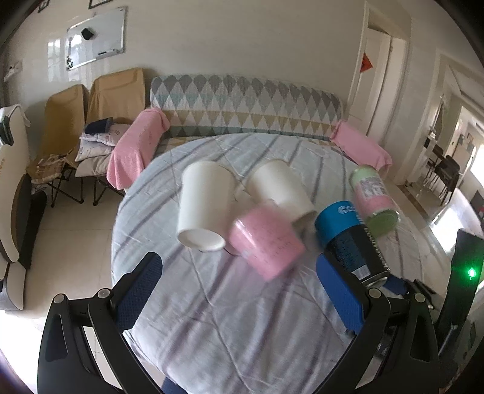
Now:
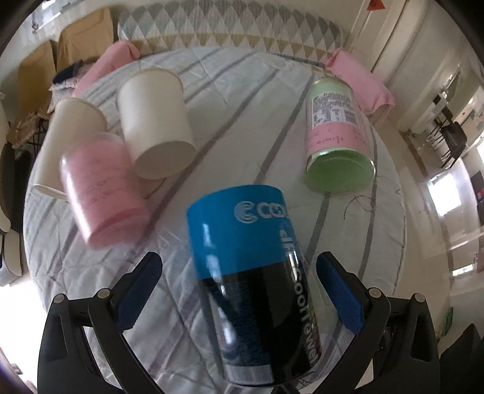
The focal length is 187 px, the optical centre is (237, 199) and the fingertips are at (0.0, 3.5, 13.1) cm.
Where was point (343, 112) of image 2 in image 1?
[379, 189]
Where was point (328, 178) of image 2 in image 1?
[376, 227]
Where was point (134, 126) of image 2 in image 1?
[286, 199]
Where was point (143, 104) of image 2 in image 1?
[286, 185]
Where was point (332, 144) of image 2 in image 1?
[379, 208]
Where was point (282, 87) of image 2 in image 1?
[332, 173]
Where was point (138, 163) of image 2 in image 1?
[293, 224]
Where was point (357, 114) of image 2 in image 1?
[385, 188]
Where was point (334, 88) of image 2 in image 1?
[370, 173]
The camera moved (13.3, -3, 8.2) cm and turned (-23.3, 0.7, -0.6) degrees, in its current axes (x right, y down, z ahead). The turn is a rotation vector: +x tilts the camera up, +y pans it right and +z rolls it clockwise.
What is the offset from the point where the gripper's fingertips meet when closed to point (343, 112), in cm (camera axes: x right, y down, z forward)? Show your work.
In image 1: (379, 189)
Lens distortion: too large to triangulate
Estimated depth ≈ 13.3 cm
Right of the camera ≈ 9.3 cm
Down from the camera ≈ -7.7 cm
From the fingertips = (right, down, depth) - fingertips = (9.3, -7.7, 13.3) - (0.0, 3.5, 13.1) = (9.3, -11.2, 0.2) cm
Between the fingers? no
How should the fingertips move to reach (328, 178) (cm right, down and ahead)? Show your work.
In image 1: (376, 227)
Lens distortion: too large to triangulate
Estimated depth ≈ 14.5 cm
Right of the camera ≈ 7.7 cm
Down from the camera ≈ -1.8 cm
From the fingertips = (right, down, depth) - fingertips = (7.7, -1.8, 14.5) - (0.0, 3.5, 13.1) = (7.7, -5.3, 1.4) cm
Between the fingers? no
